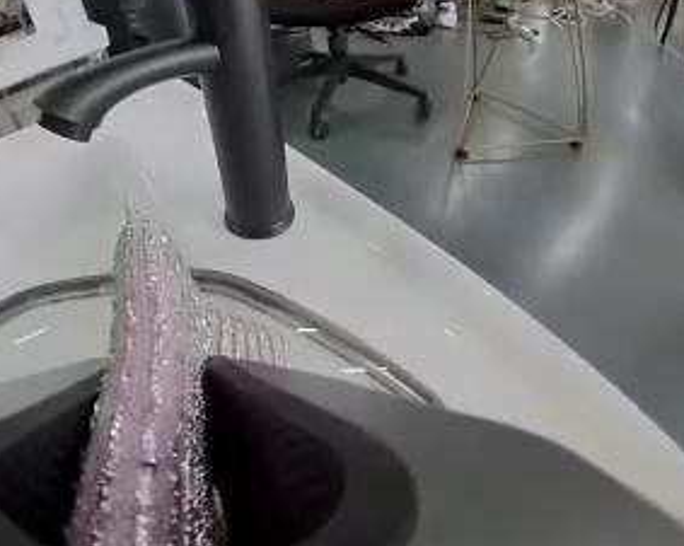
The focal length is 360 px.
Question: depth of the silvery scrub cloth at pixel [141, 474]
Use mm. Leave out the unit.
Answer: 67

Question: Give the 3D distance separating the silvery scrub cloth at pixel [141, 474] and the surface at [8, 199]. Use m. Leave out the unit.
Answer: 0.332

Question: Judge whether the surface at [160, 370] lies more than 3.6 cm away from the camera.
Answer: yes

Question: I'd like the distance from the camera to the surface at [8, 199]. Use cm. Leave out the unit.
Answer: 23.9

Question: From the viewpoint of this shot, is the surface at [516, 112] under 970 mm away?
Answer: no

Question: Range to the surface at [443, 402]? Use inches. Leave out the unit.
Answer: 6.3

